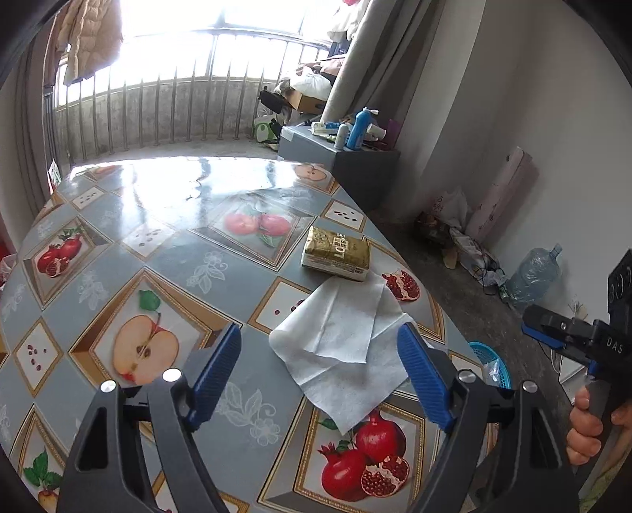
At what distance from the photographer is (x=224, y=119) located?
5.665ft

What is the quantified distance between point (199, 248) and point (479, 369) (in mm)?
367

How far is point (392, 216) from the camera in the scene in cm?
141.2

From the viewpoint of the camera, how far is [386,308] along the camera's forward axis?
26.4 centimetres

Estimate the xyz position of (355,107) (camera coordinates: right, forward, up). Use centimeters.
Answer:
(22.1, 115.5, 89.8)

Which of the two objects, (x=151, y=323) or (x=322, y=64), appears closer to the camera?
(x=151, y=323)

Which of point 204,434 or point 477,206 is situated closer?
point 204,434

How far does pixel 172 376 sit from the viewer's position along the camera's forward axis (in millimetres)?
67

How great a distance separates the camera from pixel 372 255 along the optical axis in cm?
32.6

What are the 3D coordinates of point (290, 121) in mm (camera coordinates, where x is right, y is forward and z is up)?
(-180, 1486, 1019)

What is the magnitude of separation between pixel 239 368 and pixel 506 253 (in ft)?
5.801

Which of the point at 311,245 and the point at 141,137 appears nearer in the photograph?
the point at 311,245

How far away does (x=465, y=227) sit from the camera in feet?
4.550

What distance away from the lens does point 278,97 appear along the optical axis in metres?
1.383

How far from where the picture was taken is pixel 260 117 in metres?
1.783

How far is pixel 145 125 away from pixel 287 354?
2.223m

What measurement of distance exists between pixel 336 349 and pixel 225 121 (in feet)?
7.186

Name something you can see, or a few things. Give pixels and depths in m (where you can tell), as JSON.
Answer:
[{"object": "fruit-patterned table", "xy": [166, 253], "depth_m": 0.243}, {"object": "white paper napkin", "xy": [340, 339], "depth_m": 0.224}, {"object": "gold tissue pack", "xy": [337, 253], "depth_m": 0.266}, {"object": "grey cabinet", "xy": [352, 158], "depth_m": 0.942}, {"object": "water jug", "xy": [533, 272]}]
